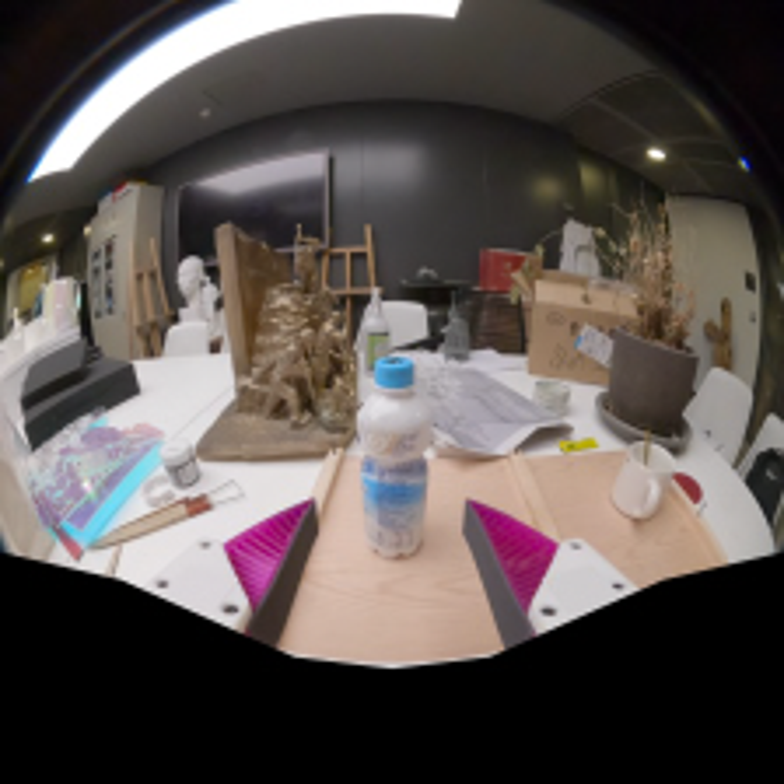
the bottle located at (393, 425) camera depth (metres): 0.231
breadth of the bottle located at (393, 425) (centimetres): 4.7
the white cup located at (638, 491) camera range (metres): 0.281
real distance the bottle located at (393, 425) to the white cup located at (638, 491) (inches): 13.4
